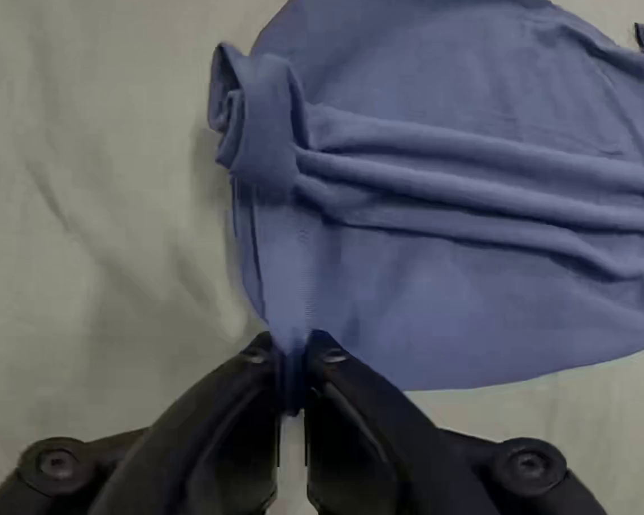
Q: Camera distance of the spot at (35, 12)?
A: Around 11.6 centimeters.
Q: Tell me how far into the scene the spot at (15, 82) sits, measured from the camera.
A: 11.8 centimeters.
Q: camera to the spot at (104, 2) distance pls
A: It's about 12.8 centimeters away.
